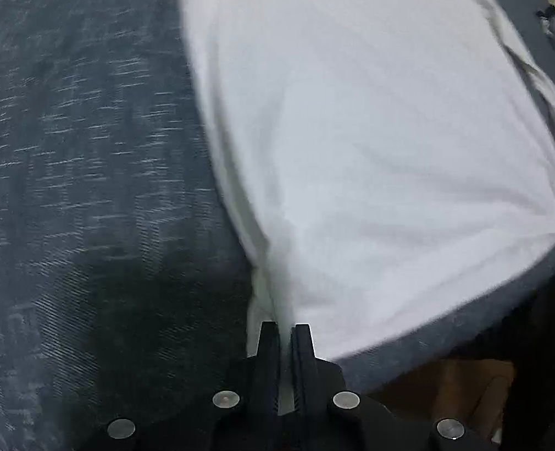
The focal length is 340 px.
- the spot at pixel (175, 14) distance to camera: 17.4 cm
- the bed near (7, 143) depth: 12.1 cm
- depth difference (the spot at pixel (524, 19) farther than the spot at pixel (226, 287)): 31.6 cm
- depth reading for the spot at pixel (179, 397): 13.6 cm
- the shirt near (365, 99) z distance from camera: 21.6 cm
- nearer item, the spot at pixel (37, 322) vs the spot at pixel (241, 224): The spot at pixel (37, 322)
